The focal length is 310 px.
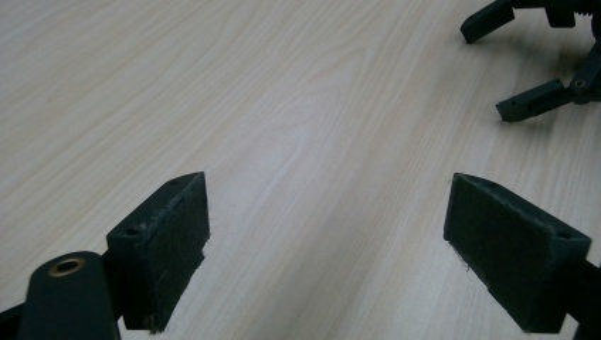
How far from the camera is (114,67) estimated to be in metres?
0.26

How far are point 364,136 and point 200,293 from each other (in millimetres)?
155

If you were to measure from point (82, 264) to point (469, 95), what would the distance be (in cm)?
28.5

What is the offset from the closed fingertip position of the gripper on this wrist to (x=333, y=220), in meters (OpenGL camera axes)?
(0.012, -0.025, -0.086)

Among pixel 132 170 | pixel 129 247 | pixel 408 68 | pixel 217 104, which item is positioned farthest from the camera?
pixel 408 68

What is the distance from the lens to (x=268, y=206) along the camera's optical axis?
203mm

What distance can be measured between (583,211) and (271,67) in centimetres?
25.5

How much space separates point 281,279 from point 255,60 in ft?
0.62

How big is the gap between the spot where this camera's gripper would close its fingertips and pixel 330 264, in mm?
87

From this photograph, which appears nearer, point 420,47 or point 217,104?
point 217,104

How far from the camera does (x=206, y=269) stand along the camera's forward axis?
0.595 ft

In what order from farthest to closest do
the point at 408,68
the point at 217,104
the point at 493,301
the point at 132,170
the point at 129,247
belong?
the point at 408,68 > the point at 217,104 > the point at 132,170 > the point at 493,301 > the point at 129,247

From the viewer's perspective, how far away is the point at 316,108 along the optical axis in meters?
0.25

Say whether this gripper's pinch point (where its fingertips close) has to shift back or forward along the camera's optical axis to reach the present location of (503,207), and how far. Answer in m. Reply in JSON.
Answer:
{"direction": "back", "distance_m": 0.040}

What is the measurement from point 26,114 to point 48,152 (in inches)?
1.85

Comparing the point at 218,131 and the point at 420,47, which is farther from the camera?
the point at 420,47

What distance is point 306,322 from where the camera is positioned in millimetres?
169

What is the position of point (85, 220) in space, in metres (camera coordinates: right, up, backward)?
(-0.137, -0.032, -0.194)

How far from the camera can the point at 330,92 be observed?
0.26 m

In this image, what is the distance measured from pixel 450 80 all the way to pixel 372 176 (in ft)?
0.42

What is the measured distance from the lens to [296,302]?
17.4cm

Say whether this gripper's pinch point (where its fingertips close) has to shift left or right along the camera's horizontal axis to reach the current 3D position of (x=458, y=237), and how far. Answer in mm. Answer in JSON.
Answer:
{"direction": "right", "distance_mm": 37}

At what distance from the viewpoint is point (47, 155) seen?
0.714ft

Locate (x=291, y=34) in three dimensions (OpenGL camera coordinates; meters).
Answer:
(-0.009, 0.129, -0.292)

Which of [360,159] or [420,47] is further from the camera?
[420,47]

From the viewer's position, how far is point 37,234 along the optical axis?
0.619 feet

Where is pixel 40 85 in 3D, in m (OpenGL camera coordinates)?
(-0.214, 0.070, -0.251)
